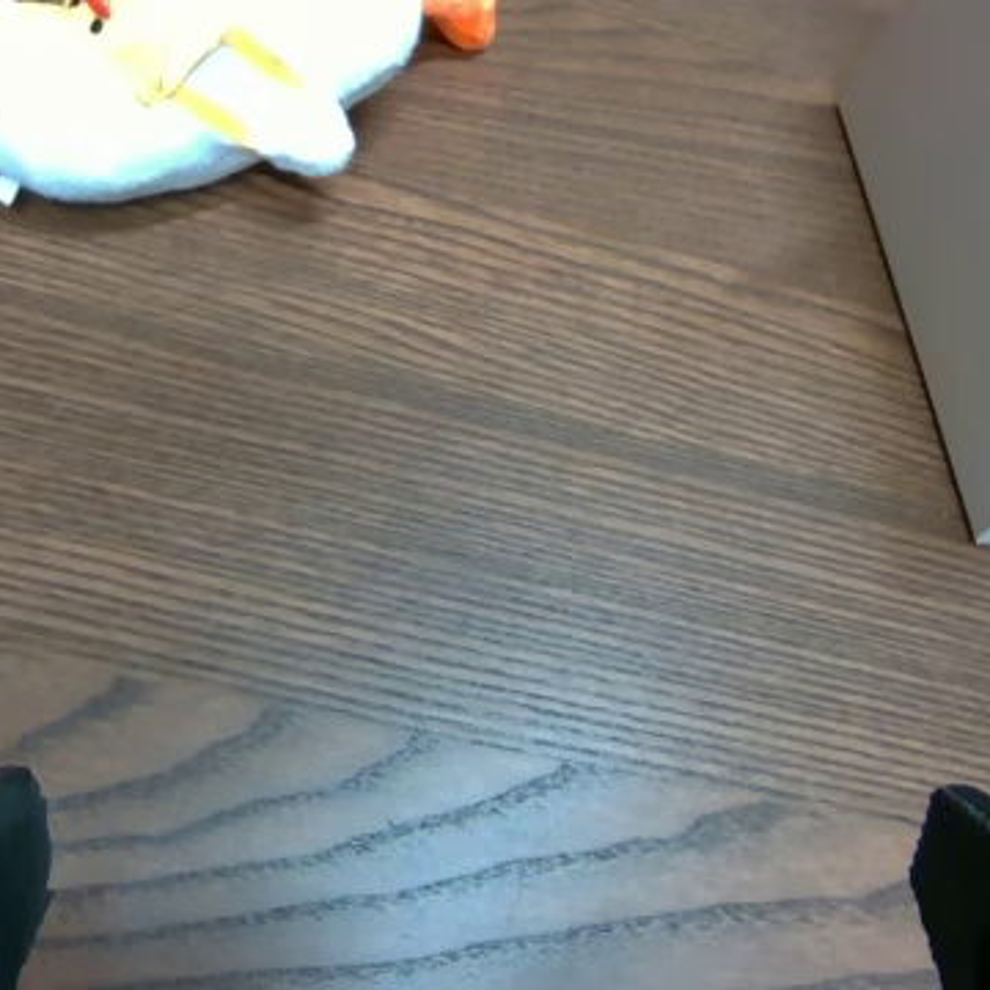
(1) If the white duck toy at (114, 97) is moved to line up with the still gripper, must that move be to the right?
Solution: Yes
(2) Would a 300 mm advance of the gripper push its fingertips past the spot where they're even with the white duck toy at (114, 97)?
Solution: Yes
